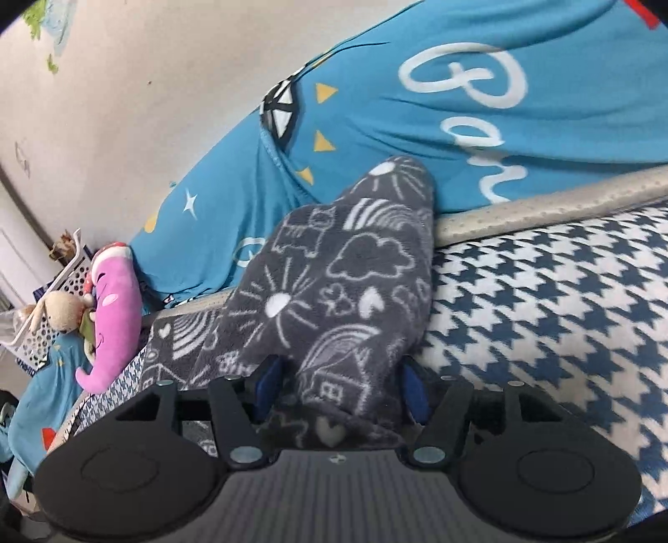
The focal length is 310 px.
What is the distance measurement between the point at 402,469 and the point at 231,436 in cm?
3.8

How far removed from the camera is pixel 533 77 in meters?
0.131

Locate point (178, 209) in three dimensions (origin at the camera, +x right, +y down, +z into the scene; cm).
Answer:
(-23.0, -11.7, 40.1)

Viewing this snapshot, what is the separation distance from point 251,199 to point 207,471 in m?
0.301

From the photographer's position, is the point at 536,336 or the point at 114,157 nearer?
the point at 536,336

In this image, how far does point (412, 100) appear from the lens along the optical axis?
183 mm

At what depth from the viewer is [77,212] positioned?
76.2 centimetres

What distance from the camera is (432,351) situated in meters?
0.158

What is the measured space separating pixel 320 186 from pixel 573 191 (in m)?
0.199

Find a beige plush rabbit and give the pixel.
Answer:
(63, 313)

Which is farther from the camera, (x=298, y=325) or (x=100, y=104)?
(x=100, y=104)

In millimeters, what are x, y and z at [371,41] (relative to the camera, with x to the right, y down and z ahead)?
(26, -189, 179)

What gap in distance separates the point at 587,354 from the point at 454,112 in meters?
0.168

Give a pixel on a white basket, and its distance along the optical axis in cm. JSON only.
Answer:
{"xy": [78, 277], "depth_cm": 63.9}

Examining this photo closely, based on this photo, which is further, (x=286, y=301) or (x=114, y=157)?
(x=114, y=157)

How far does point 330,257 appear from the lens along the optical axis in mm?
145

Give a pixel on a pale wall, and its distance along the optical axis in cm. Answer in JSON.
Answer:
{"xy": [125, 84], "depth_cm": 34.8}

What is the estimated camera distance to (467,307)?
0.527ft

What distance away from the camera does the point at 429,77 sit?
169 millimetres

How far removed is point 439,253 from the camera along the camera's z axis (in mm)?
210
